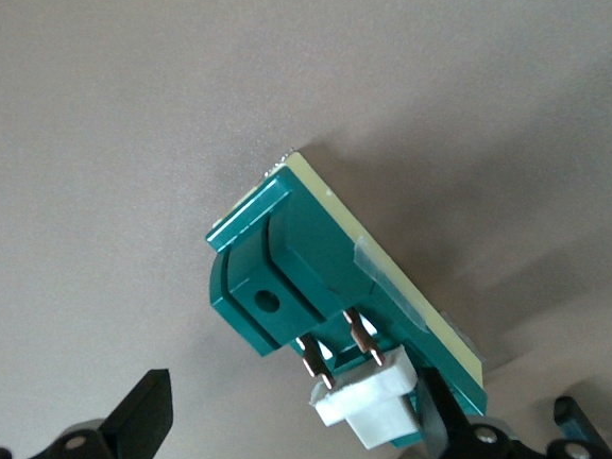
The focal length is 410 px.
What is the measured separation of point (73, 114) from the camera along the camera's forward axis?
17.9cm

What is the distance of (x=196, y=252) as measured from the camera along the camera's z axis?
19.2 cm

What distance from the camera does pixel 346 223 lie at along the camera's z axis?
152mm

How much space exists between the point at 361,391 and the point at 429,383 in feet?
0.07

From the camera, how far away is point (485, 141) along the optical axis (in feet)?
0.45

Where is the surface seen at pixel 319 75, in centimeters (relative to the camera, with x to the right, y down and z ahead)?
(0.5, -5.4, 14.4)

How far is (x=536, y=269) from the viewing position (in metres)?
0.15

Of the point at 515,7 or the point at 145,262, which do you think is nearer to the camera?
the point at 515,7

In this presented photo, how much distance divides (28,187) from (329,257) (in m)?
0.16

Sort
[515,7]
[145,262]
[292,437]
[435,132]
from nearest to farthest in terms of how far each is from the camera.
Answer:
[515,7] < [435,132] < [145,262] < [292,437]

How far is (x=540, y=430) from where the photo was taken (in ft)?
0.59

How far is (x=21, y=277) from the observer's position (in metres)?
0.23

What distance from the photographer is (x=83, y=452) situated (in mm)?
102

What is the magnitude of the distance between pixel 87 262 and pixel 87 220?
2.5cm

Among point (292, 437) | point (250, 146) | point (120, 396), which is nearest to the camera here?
point (250, 146)

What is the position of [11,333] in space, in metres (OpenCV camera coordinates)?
(-0.181, 0.064, 0.257)

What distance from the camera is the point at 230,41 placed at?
0.15 metres

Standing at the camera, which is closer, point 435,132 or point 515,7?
point 515,7

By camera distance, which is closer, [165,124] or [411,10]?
[411,10]

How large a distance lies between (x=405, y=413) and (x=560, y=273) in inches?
3.04

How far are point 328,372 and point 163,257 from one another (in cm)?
9.9

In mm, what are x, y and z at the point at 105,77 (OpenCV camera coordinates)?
(-81, -62, 168)

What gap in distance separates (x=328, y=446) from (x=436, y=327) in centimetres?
10.9
